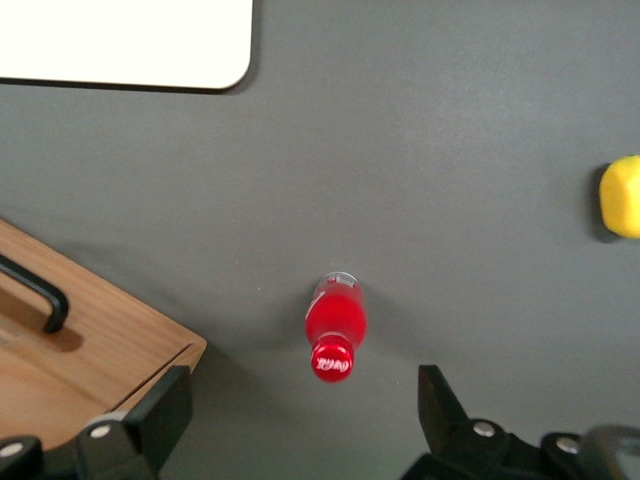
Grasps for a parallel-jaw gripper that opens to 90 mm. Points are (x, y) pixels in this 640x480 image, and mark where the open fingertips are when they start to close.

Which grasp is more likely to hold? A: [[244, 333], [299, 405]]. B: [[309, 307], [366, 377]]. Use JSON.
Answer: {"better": "B", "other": "misses"}

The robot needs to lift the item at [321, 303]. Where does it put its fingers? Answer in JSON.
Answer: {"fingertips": [[299, 336], [367, 338]]}

